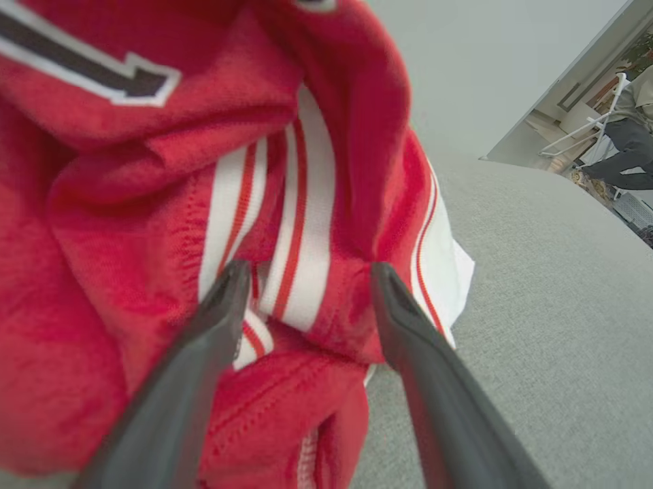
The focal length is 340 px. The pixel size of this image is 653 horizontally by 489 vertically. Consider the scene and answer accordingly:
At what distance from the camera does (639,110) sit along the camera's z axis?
2.23m

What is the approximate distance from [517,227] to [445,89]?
1.667 feet

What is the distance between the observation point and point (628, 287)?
1.345ft

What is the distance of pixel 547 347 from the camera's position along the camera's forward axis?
23.9 cm

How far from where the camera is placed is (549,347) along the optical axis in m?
0.24

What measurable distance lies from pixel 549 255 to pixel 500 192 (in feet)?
0.28

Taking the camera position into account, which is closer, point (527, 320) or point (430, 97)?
point (527, 320)

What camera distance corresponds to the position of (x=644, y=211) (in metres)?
2.62

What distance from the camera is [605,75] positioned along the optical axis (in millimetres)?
3375

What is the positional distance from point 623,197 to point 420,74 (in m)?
2.99

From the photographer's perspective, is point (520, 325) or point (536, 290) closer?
point (520, 325)

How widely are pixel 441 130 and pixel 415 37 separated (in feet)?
1.00

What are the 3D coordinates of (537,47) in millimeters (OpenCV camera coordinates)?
(480, -450, 781)

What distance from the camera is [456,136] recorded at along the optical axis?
92.1 cm

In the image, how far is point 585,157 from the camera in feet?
8.79

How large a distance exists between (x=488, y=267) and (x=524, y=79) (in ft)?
2.68

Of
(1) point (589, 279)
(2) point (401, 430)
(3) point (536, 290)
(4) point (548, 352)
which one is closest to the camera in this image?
(2) point (401, 430)

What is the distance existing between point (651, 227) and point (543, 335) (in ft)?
10.45

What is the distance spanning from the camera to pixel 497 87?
83.4 cm

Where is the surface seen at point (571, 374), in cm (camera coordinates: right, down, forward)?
(16.2, 8.7, 23.1)

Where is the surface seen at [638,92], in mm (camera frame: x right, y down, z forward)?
(2003, -982, 2209)

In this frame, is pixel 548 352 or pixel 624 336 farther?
pixel 624 336

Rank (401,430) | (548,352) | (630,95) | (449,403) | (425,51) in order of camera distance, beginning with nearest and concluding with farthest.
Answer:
1. (449,403)
2. (401,430)
3. (548,352)
4. (425,51)
5. (630,95)
